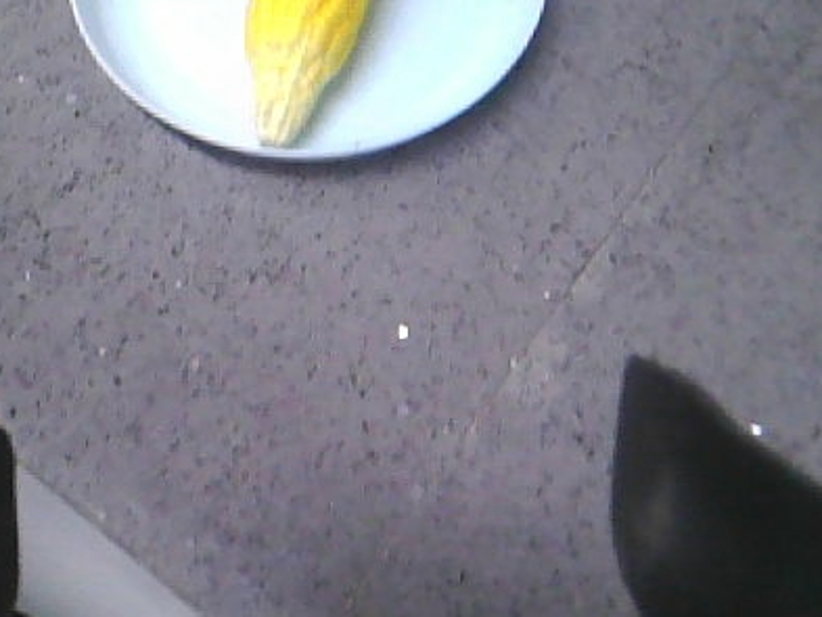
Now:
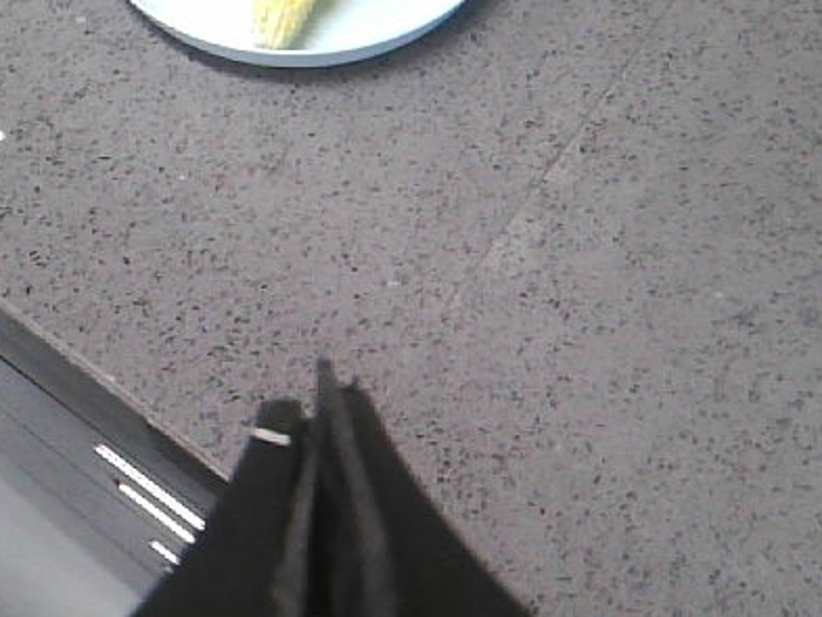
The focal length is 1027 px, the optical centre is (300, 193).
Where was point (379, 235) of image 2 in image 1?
[390, 356]
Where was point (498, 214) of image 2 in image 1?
[519, 332]
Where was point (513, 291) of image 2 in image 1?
[533, 423]
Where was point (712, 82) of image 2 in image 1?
[756, 180]
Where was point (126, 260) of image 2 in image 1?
[117, 380]
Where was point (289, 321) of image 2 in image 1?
[291, 452]
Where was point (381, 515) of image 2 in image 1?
on the gripper
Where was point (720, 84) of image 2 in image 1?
[763, 182]
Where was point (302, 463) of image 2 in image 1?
on the gripper
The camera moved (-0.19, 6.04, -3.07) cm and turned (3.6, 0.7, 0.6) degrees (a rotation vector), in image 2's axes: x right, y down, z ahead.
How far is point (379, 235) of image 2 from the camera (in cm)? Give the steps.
Match in image 1: (390, 356)
Lens distortion: small
With the camera's turn undone = (390, 356) rotated by (-3.6, -0.7, -0.6) degrees = (380, 422)
Disparity in y = 422 - 235 = 187 px
Pixels from centre = 422 - 193 = 229 px
Depth = (focal length * move down - pixels from centre * move ahead) / disparity = (1027 * 6.04 - 229 * (-3.07)) / 187 = (6203.08 - (-703.03)) / 187 = 6906.11 / 187 = 36.9 cm
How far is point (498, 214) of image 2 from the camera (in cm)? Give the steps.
Match in image 1: (519, 332)
Lens distortion: small
With the camera's turn undone = (519, 332) rotated by (-3.6, -0.7, -0.6) degrees = (510, 396)
Disparity in y = 396 - 214 = 182 px
Pixels from centre = 396 - 193 = 203 px
Depth = (focal length * move down - pixels from centre * move ahead) / disparity = (1027 * 6.04 - 203 * (-3.07)) / 182 = (6203.08 - (-623.21)) / 182 = 6826.29 / 182 = 37.5 cm
